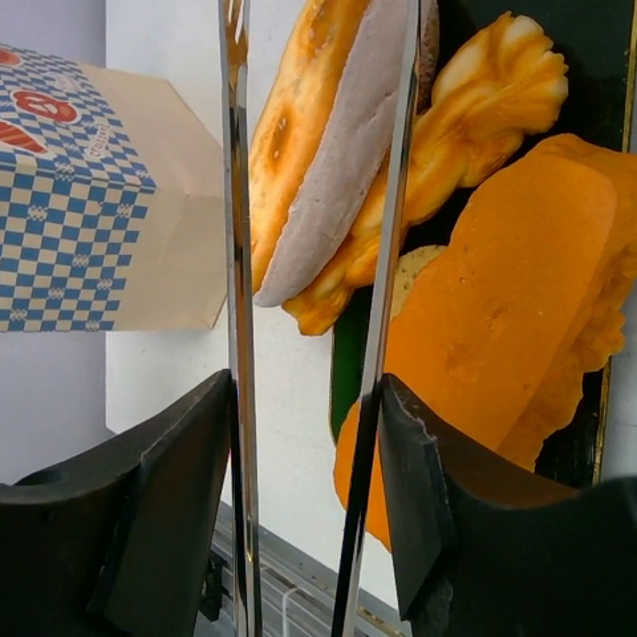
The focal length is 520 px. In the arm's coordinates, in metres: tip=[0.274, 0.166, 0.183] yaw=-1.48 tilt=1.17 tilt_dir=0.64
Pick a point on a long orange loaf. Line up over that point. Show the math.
Long orange loaf: pixel (500, 328)
Spot straight below the gripper: (509, 371)
Offset right in the image ≈ -0.003 m
Offset up in the image ≈ 0.018 m
Image right, in the arm's axes = (cos(yaw), sin(yaw)) = (cos(-1.48), sin(-1.48)) = (0.091, -0.996)
Image up, in the arm's axes = (-sin(yaw), cos(yaw)) = (0.996, 0.091)
Move = offset right × image right + offset up × image up = -0.003 × (0.091, -0.996) + 0.018 × (0.996, 0.091) = (0.018, 0.005) m
Target = tip + move = (0.274, 0.166) + (0.018, 0.005) = (0.292, 0.171) m
Distance to move = √(0.018² + 0.005²) = 0.019 m
Lined up to begin with (within 0.02 m)? 0.019 < 0.02, so yes
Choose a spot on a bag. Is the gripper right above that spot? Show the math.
Bag: pixel (64, 191)
Spot straight below the gripper: (509, 371)
Offset right in the image ≈ -0.278 m
Offset up in the image ≈ 0.114 m
Image right, in the arm's axes = (cos(yaw), sin(yaw)) = (cos(-1.48), sin(-1.48)) = (0.091, -0.996)
Image up, in the arm's axes = (-sin(yaw), cos(yaw)) = (0.996, 0.091)
Move = offset right × image right + offset up × image up = -0.278 × (0.091, -0.996) + 0.114 × (0.996, 0.091) = (0.088, 0.287) m
Target = tip + move = (0.274, 0.166) + (0.088, 0.287) = (0.362, 0.453) m
Distance to move = √(0.088² + 0.287²) = 0.300 m
Lined up (within 0.02 m)? 0.300 ≥ 0.02, so no
